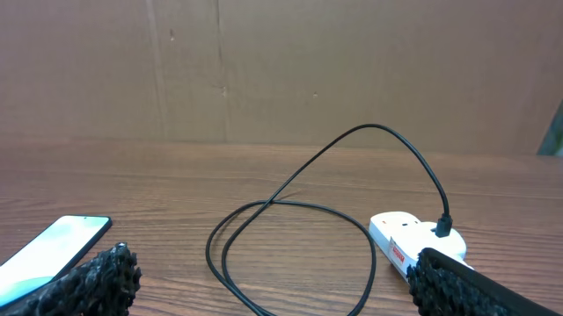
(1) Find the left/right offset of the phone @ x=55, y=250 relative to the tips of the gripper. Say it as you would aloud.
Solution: Two hundred sixty-seven millimetres left
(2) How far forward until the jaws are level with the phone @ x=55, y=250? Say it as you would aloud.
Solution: One hundred eighty-six millimetres
